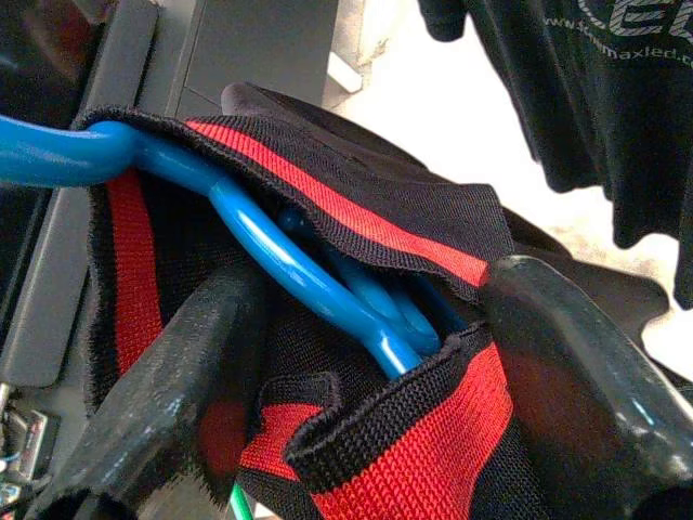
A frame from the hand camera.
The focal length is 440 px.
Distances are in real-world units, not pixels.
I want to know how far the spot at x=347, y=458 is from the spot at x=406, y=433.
0.4 in.
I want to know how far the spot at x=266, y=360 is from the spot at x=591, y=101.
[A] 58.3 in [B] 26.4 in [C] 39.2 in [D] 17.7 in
[D]
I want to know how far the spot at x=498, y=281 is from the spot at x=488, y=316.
0.4 in.
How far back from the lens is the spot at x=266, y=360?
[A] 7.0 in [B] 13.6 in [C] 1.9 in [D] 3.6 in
[D]
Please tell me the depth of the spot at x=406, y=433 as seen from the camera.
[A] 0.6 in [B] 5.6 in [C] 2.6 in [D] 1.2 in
[C]
